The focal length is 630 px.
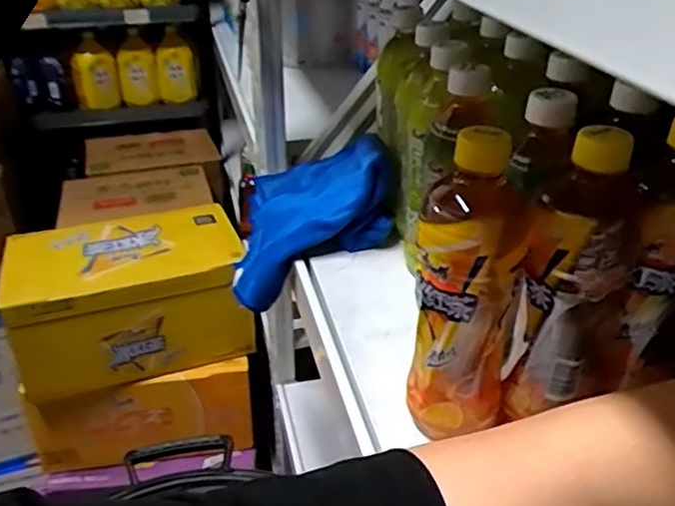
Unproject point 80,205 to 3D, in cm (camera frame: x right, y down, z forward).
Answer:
(-51.7, -9.6, 126.8)

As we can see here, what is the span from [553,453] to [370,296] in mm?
382

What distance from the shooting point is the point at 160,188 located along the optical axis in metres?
1.355

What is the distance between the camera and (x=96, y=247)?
3.646 ft

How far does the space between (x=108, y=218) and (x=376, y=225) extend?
30.58 inches

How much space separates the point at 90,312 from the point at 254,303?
45.8 centimetres

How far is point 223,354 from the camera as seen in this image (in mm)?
1156

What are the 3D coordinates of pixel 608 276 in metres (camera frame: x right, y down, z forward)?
(0.157, 0.014, 0.368)

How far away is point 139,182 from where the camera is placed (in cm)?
134.7

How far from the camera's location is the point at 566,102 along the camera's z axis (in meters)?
0.405

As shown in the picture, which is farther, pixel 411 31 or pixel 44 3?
pixel 44 3

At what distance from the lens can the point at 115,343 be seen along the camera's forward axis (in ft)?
3.495

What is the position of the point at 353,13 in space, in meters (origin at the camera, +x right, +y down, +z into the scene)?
(0.030, -0.442, 1.169)

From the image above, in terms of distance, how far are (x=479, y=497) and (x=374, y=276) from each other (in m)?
0.416

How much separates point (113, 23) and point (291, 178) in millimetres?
898

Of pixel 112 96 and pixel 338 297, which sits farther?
pixel 112 96

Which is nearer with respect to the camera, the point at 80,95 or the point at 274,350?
the point at 274,350

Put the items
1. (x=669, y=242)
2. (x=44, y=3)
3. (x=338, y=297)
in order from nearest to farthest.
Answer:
(x=669, y=242), (x=338, y=297), (x=44, y=3)

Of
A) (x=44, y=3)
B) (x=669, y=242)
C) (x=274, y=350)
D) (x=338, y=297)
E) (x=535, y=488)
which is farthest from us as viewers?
(x=44, y=3)

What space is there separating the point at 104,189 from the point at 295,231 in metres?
0.830

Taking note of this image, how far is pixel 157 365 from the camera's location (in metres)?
1.122

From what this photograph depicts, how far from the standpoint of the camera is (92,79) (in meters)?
1.554

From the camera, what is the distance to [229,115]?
178.3cm
